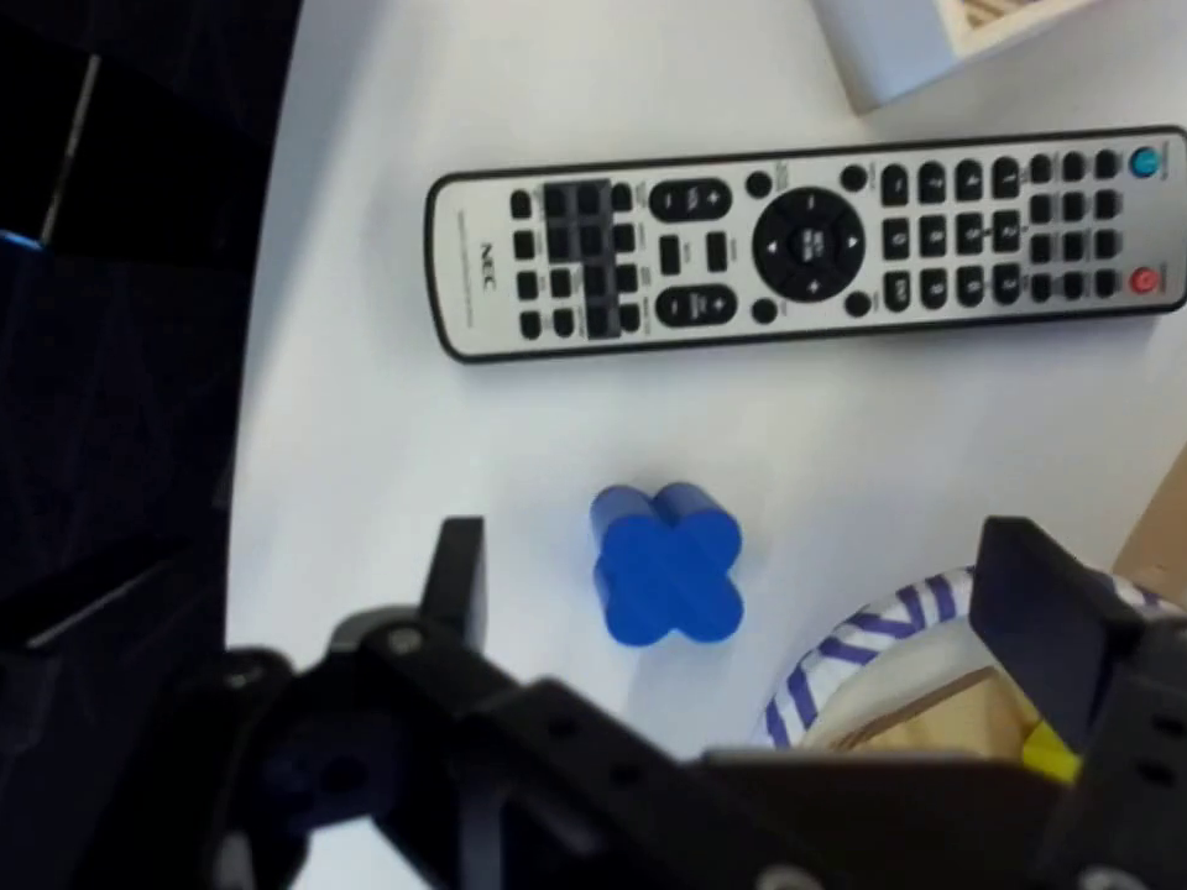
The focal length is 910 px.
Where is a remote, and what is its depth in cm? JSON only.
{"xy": [749, 249], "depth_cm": 23.9}
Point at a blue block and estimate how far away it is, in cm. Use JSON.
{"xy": [667, 535], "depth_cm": 23.0}
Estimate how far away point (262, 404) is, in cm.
25.9
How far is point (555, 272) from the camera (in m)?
0.237
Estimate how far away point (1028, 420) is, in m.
0.271
